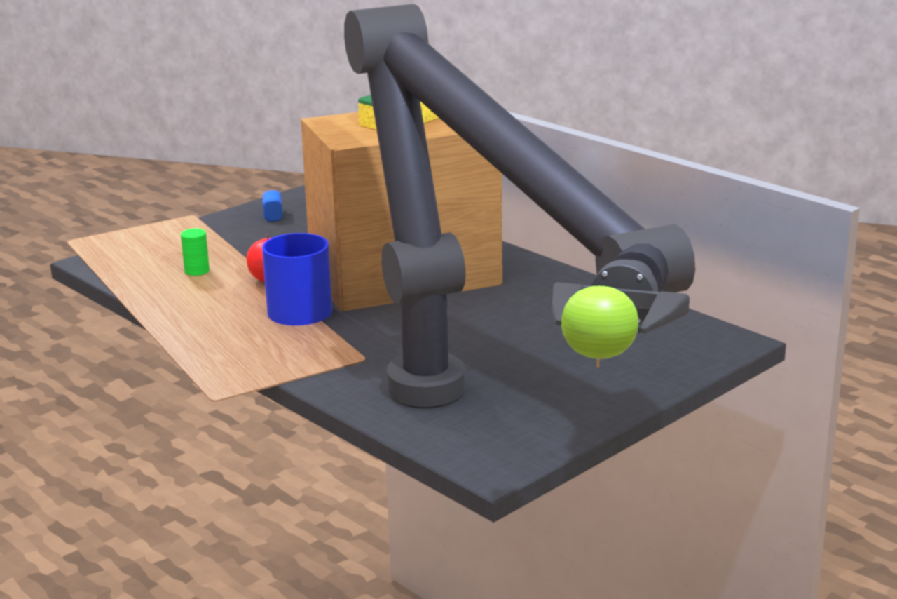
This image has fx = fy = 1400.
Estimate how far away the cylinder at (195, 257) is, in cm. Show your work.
Physical span: about 6.9 cm
Edge pixels: (192, 229), (197, 275)
Apparent span = sqrt((197 - 192)^2 + (275 - 229)^2) = 46 px
Distance from the camera = focal length * physical span / apparent span = 1400 * 6.9 / 46 = 210.0 cm
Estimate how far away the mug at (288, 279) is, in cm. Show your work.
Physical span: about 8.7 cm
Edge pixels: (265, 281), (329, 277)
Apparent span = sqrt((329 - 265)^2 + (281 - 277)^2) = 64 px
Distance from the camera = focal length * physical span / apparent span = 1400 * 8.7 / 64 = 190.3 cm
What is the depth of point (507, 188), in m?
2.32
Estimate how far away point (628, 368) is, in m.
1.79
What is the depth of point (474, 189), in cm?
196.4
